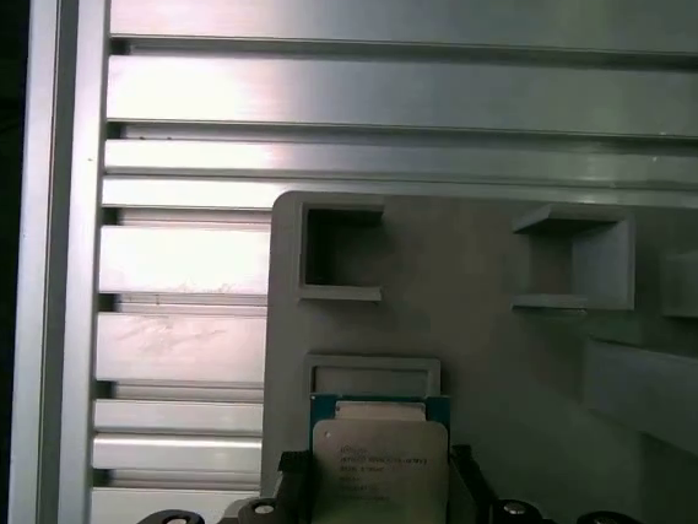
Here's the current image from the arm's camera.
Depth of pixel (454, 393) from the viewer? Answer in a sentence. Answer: I'd estimate 8.4 inches.
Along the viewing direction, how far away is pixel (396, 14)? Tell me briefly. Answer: Roughly 9.1 inches from the viewpoint.
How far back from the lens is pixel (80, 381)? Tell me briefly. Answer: About 8.6 inches from the camera.
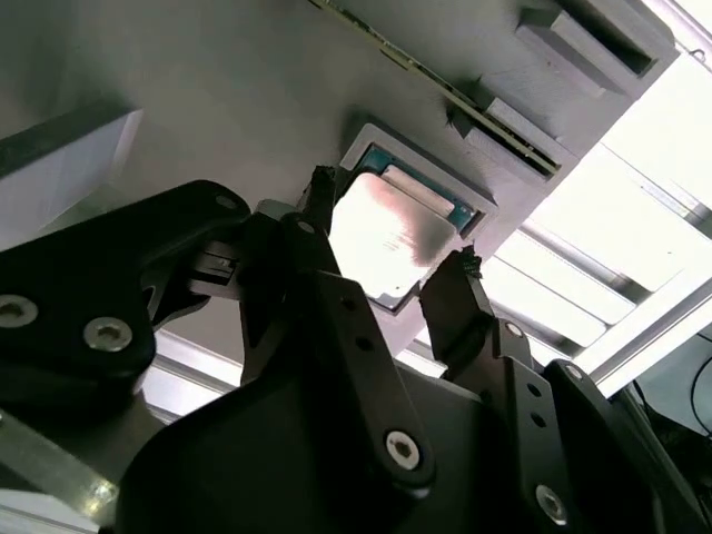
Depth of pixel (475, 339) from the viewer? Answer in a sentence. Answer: I'd estimate 4.8 inches.
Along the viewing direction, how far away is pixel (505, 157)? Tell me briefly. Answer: Roughly 5.4 inches from the viewpoint.
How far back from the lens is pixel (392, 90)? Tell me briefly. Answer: About 5.8 inches from the camera.
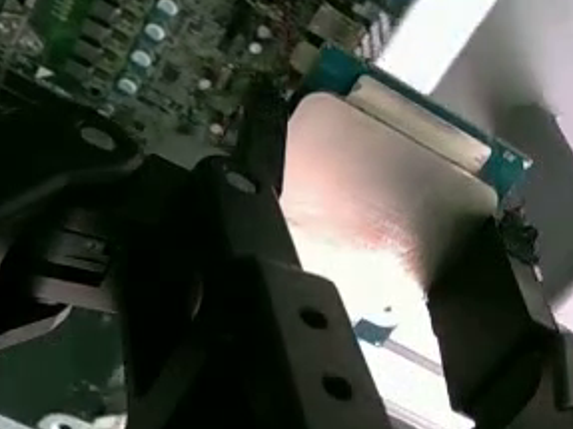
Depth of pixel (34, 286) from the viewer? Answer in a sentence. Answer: I'd estimate 4.1 inches.
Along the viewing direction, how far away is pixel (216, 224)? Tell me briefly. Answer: Roughly 3.9 inches from the viewpoint.
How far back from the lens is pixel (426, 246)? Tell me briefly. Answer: About 5.9 inches from the camera.
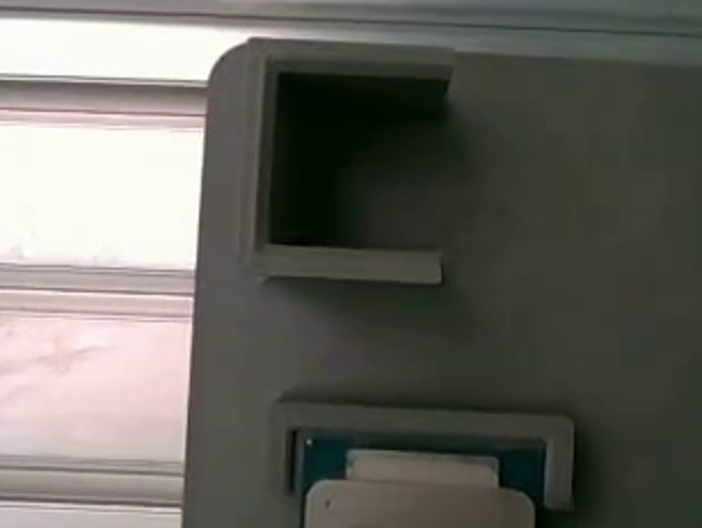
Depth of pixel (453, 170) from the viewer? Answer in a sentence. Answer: I'd estimate 7.2 inches.
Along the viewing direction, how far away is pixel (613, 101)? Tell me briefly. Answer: Roughly 7.2 inches from the viewpoint.
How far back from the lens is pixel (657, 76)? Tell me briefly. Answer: About 7.2 inches from the camera.
